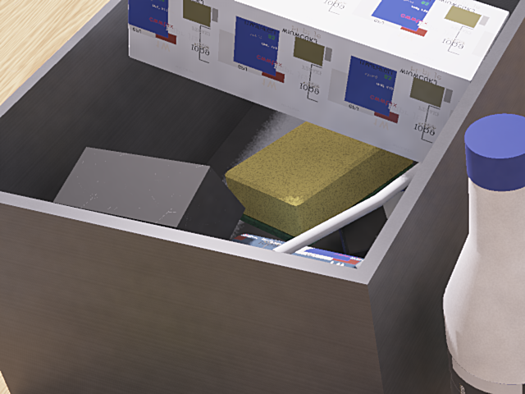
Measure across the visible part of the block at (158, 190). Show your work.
True span ≈ 10.7 cm
Opposite edges: (72, 171), (244, 209)
Span in pixels = √((244 − 72)² + (209 − 171)²) = 176 px
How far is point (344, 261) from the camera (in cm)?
64.8
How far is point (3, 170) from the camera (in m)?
0.678
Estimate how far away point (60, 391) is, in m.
0.701
